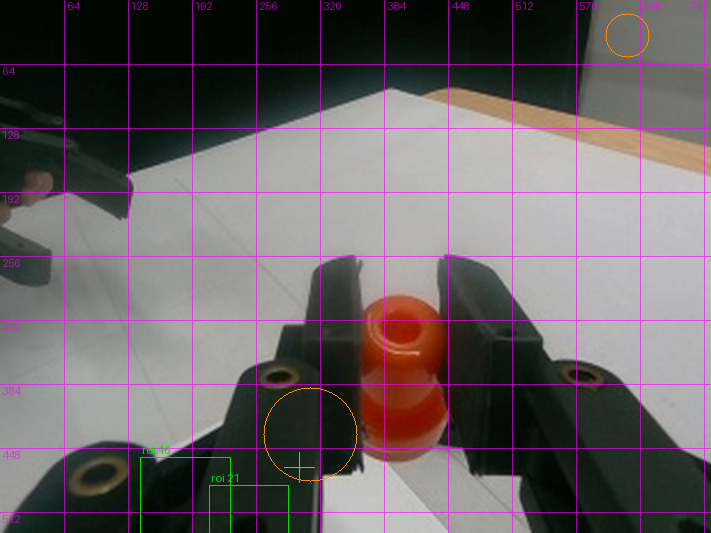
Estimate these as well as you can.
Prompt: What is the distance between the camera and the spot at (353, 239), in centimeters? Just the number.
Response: 34.8

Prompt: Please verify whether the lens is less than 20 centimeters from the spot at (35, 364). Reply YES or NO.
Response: NO

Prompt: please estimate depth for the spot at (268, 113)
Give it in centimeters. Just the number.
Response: 72.6

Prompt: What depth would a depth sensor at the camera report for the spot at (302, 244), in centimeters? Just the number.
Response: 35.0

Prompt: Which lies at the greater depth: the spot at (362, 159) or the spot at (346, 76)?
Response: spot at (346, 76)

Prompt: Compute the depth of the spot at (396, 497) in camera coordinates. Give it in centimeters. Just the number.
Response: 19.1

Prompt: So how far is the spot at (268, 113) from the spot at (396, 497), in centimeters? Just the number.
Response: 63.5

